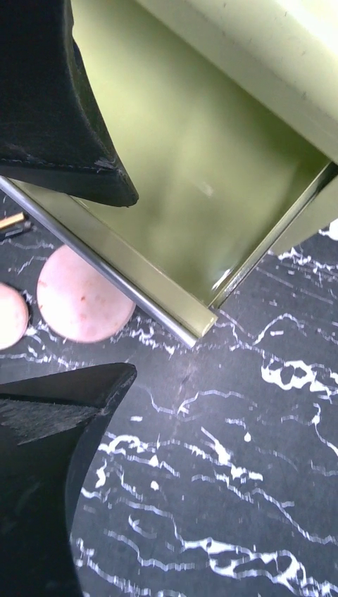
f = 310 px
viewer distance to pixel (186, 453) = 10 inches
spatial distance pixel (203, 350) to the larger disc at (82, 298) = 4 inches
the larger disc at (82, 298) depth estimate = 10 inches
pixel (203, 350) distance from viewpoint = 10 inches
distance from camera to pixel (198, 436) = 10 inches
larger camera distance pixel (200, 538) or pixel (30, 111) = pixel (200, 538)
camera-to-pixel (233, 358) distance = 10 inches
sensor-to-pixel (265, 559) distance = 10 inches
